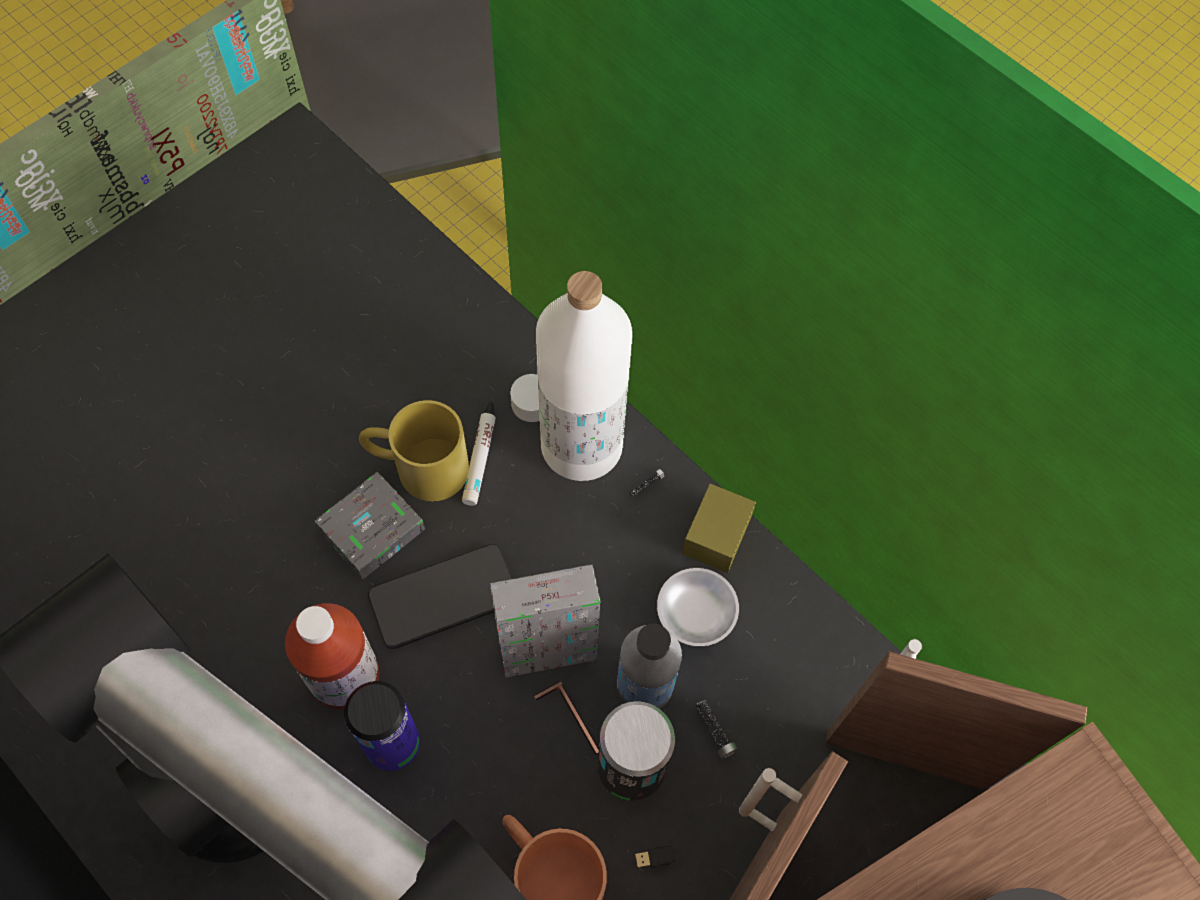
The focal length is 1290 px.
[request] Please report the distance between the lens and the box at pixel (369, 525). Round it. Write numbers in words.
[reply] One hundred thirty-one centimetres
[request] What's the distance to the mug at pixel (424, 444) from the camera position? Round it. Write numbers in words.
[reply] One hundred thirty-eight centimetres
[request] Checking: how far is the surface at (49, 880) from my camera right now? Round it. Write numbers in words.
[reply] One hundred three centimetres
[request] Distance between the mug at pixel (424, 444) and the surface at (673, 590) please
Round it. Write numbers in words.
[reply] Thirty-one centimetres
[request] So how far away from us is the can at pixel (635, 750) in this picture? Round it. Write numbers in words.
[reply] One hundred twelve centimetres
[request] Depth reading at the bowl at pixel (698, 606)? Round it. Write numbers in words.
[reply] One hundred thirty centimetres
[request] Please determine how far apart the bowl at pixel (698, 606) and the box at pixel (369, 525) are. Round it. Write numbers in words.
[reply] Thirty-four centimetres
